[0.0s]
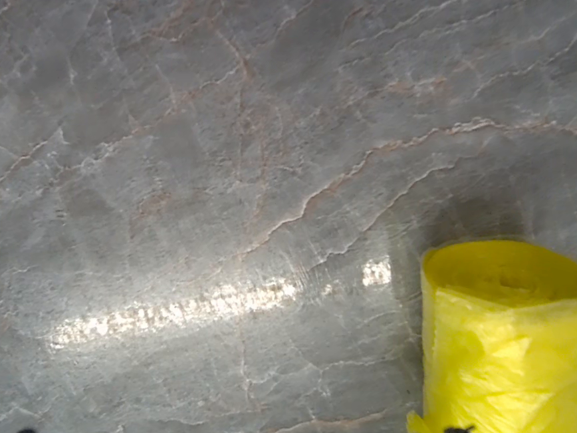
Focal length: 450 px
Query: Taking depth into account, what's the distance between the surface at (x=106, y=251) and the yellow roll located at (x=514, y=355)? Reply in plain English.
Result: Measured in 3D, the distance from the surface at (x=106, y=251) to the yellow roll located at (x=514, y=355) is 15 cm.
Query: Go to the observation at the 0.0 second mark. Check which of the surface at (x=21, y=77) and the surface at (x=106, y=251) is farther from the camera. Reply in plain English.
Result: Between the surface at (x=106, y=251) and the surface at (x=21, y=77), the one that lies farther from the camera is the surface at (x=106, y=251).
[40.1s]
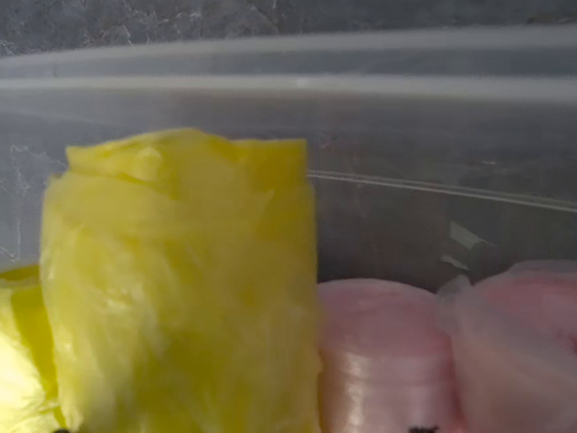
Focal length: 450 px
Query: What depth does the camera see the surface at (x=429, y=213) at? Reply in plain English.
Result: The surface at (x=429, y=213) appears at a camera distance of 14 cm.
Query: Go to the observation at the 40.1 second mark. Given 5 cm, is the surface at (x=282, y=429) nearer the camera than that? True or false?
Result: False.
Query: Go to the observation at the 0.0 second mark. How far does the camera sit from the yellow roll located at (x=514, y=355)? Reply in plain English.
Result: The range from the camera to the yellow roll located at (x=514, y=355) is 14 cm.
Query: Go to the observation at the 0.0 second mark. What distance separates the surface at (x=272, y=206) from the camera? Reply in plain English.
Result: The camera sees the surface at (x=272, y=206) at a depth of 17 cm.
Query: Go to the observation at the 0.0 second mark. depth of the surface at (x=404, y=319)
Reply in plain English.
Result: As far as I can tell, the surface at (x=404, y=319) is 19 cm from the camera.
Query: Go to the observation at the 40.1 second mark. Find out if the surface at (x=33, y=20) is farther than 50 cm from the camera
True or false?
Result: False.
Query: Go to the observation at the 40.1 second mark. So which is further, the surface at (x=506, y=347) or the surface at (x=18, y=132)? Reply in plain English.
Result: Given the surface at (x=506, y=347) and the surface at (x=18, y=132), the farther one from the lens is the surface at (x=18, y=132).
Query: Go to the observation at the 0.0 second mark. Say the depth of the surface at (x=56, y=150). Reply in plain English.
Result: Measured from the camera, the surface at (x=56, y=150) is 16 cm away.
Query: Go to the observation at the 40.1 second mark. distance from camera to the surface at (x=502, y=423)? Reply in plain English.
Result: The camera is separated from the surface at (x=502, y=423) by 9 cm.
